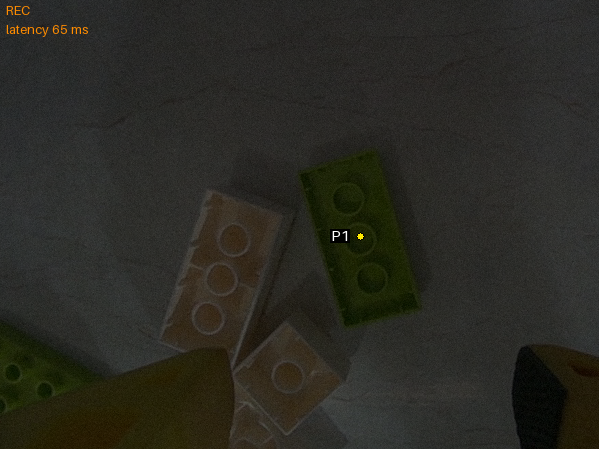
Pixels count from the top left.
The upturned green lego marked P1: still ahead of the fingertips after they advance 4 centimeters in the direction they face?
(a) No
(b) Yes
(b)
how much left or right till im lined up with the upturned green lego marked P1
left 0.4 centimeters
